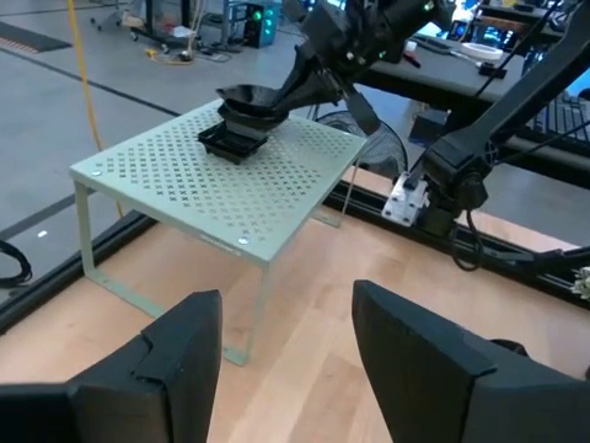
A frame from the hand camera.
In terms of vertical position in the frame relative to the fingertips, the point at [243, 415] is further down.
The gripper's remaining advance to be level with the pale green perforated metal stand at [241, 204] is 27.4 centimeters.
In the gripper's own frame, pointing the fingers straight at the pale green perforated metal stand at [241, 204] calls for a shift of 1.6 centimeters to the left and 5.8 centimeters down.
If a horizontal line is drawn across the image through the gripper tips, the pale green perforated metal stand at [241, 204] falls above it.
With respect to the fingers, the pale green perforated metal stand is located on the left.
